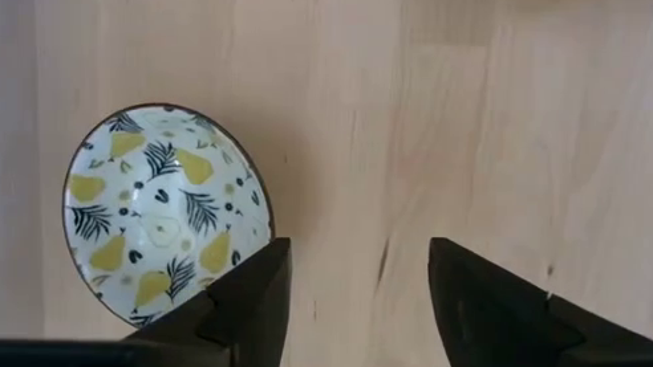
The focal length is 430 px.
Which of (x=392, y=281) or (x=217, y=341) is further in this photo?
(x=392, y=281)

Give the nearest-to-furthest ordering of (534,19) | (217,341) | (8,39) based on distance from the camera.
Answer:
(217,341) < (534,19) < (8,39)

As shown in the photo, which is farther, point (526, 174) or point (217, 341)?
point (526, 174)

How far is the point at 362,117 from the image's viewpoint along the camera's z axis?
0.805 feet

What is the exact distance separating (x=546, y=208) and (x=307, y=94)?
0.476ft

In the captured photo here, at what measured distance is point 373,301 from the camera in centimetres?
26.1

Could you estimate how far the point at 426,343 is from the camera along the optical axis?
25.9 cm

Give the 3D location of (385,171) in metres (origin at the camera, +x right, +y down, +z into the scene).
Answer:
(0.033, -0.007, 0.248)

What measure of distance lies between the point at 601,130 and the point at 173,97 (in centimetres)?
24.1

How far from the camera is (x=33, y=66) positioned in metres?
0.281

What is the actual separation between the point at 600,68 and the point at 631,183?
0.061 metres

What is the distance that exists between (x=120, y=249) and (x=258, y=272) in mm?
198

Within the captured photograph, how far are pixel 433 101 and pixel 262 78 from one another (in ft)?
0.325

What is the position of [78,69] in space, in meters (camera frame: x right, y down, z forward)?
(-0.164, -0.075, 0.275)

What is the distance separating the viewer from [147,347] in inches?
1.58

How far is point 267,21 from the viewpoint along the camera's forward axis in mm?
247

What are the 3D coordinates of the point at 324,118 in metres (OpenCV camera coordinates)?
(-0.002, -0.038, 0.250)

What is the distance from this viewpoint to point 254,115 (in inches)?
10.12

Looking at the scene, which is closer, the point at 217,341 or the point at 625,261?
the point at 217,341

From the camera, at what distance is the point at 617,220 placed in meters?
0.228

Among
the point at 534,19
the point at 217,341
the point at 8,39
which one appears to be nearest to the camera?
the point at 217,341

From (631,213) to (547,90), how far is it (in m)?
0.077

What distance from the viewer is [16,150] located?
293mm
